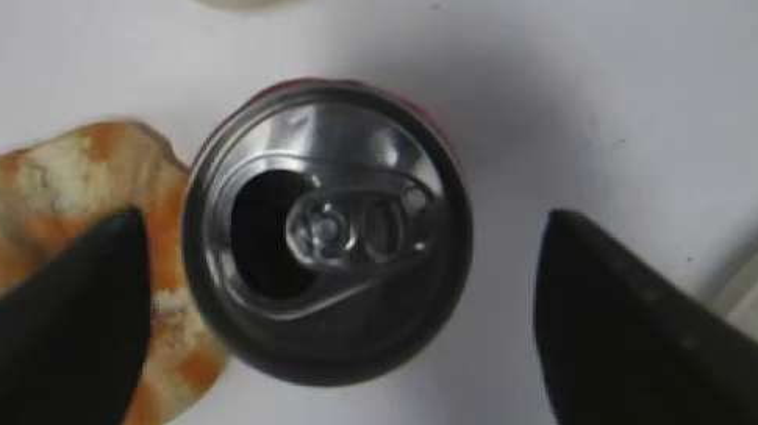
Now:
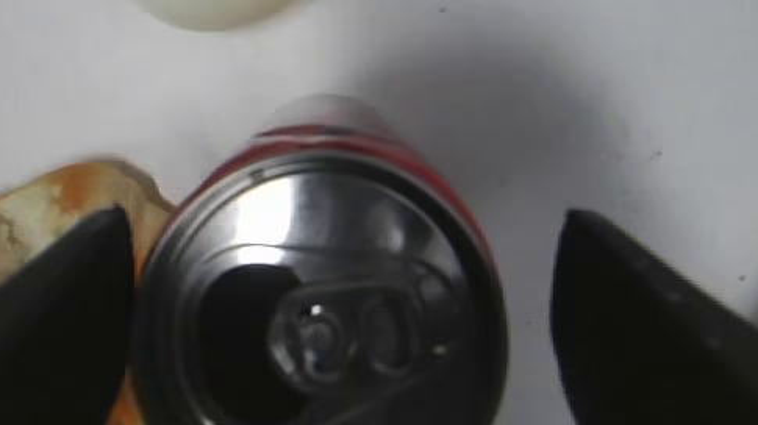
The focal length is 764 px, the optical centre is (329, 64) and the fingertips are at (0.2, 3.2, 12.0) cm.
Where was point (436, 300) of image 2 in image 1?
[420, 208]
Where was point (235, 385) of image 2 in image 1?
[258, 266]
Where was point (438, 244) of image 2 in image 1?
[424, 165]
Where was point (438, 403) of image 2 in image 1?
[416, 287]
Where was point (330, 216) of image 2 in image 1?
[341, 136]
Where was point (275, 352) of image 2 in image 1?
[291, 239]
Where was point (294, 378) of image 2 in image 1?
[305, 260]
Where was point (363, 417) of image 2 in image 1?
[358, 296]
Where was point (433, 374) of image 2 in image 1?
[413, 264]
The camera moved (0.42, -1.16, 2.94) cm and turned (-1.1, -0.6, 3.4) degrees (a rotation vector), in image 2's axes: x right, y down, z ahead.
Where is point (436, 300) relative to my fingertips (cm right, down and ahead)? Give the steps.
In image 1: (420, 208)
Lens distortion: small
Without the rotation = (420, 208) rotated by (1.1, 0.6, -3.4) degrees = (436, 187)
Parallax in y = 187 - 300 = -113 px
Pixels from centre = 187 - 64 = 123 px
Depth = (focal length · move down - pixels from centre · move ahead) / parallax = (764 · (-1.16) - 123 · 2.94) / (-113) = (-886.24 - 361.62) / (-113) = -1247.86 / (-113) = 11.0 cm
Right of the camera = (x - centre x) · depth / focal length = (436 - 329) · 11.0 / 764 = 1.5 cm
Down from the camera = (y - centre y) · depth / focal length = (300 - 64) · 11.0 / 764 = 3.4 cm
From the fingertips = (right, down, depth) - fingertips = (1.5, 3.4, 11.0) - (0.2, 3.2, 12.0) = (1.3, 0.2, -1.0) cm
Is that point where the fingertips would close? yes
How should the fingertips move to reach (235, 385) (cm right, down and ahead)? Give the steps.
In image 1: (258, 266)
Lens distortion: small
Without the rotation = (258, 266) rotated by (1.1, 0.6, -3.4) degrees = (278, 254)
Parallax in y = 254 - 385 = -131 px
Pixels from centre = 254 - 64 = 190 px
Depth = (focal length · move down - pixels from centre · move ahead) / parallax = (764 · (-1.16) - 190 · 2.94) / (-131) = (-886.24 - 558.6) / (-131) = -1444.84 / (-131) = 11.0 cm
Right of the camera = (x - centre x) · depth / focal length = (235 - 329) · 11.0 / 764 = -1.4 cm
Down from the camera = (y - centre y) · depth / focal length = (385 - 64) · 11.0 / 764 = 4.6 cm
From the fingertips = (right, down, depth) - fingertips = (-1.4, 4.6, 11.0) - (0.2, 3.2, 12.0) = (-1.6, 1.4, -1.0) cm
Is that point where the fingertips would close? yes
